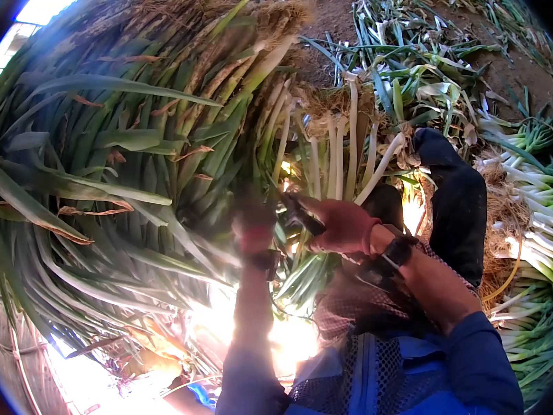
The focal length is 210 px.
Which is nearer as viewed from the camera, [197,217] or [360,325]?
[360,325]

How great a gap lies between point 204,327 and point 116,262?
1197mm

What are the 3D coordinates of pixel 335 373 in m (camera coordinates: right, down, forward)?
(0.084, 0.238, 0.226)

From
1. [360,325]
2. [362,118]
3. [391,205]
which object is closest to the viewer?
[360,325]

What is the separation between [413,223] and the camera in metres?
0.676

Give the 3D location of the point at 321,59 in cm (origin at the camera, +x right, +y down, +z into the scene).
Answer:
(21.1, -70.4, 80.7)

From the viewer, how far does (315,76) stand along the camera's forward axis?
0.820m

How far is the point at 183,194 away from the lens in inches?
17.48

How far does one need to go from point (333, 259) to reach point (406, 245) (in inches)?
10.26

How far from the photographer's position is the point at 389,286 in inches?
11.10

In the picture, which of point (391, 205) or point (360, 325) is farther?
point (391, 205)

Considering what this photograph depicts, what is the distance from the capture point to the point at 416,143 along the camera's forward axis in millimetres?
557

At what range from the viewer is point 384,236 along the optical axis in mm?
291

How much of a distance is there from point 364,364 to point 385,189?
35.2 cm

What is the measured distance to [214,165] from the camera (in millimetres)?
435

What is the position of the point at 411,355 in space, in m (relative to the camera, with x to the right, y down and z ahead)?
(0.181, 0.198, 0.189)

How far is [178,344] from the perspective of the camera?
117.4 cm

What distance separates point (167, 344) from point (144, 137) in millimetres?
1475

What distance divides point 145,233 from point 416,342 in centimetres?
51.6

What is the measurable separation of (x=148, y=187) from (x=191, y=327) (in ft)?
4.223

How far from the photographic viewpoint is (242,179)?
1.643ft

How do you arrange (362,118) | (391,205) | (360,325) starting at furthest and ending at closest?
1. (362,118)
2. (391,205)
3. (360,325)
